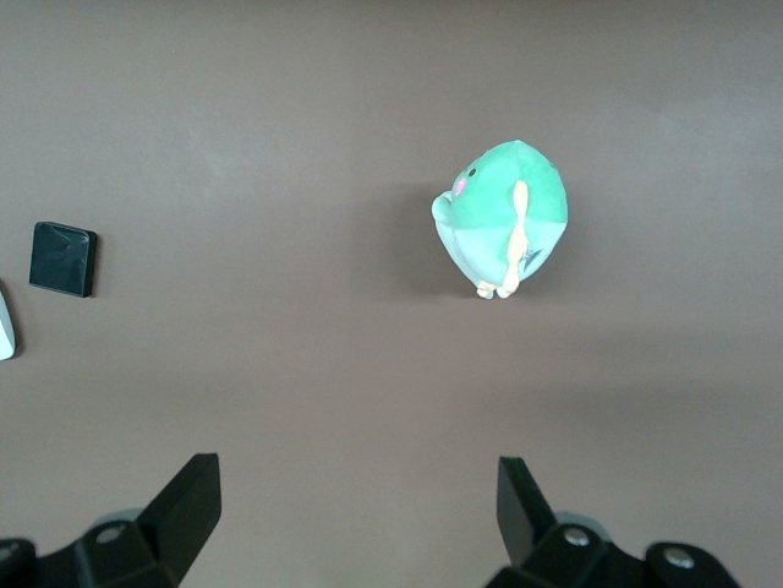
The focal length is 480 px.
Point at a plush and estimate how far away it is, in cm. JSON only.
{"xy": [502, 219], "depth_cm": 40.4}
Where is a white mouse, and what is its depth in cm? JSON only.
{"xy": [6, 331], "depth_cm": 60.7}
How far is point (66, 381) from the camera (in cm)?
62.9
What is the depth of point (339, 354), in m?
0.61
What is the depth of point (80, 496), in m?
0.65
